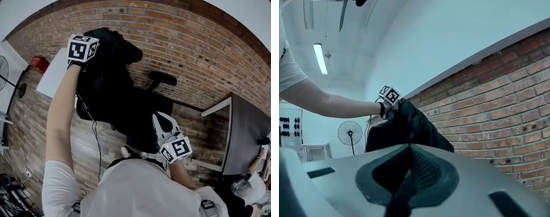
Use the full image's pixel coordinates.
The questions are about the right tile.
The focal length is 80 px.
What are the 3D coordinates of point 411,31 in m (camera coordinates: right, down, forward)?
(-0.030, -0.889, 0.745)

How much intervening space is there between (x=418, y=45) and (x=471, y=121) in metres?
0.780

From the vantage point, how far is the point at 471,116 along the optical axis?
0.511 m

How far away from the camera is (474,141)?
0.490 meters

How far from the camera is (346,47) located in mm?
1464

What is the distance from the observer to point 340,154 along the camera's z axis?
214.0cm

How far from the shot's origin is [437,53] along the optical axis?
0.528 m

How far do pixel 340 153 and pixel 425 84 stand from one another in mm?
3467

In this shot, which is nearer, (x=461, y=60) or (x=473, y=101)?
(x=461, y=60)

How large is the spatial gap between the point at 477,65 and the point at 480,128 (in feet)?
1.356

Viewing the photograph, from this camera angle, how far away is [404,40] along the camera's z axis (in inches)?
33.45

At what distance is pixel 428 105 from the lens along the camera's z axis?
796 mm

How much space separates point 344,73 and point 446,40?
11.141 ft

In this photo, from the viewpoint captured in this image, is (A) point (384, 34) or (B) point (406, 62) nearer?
(B) point (406, 62)

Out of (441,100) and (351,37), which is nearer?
(441,100)

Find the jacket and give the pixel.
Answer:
[406,123]

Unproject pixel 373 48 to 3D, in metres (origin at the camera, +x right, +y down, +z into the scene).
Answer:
(-1.085, -1.567, 1.761)

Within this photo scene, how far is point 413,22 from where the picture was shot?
0.707 meters
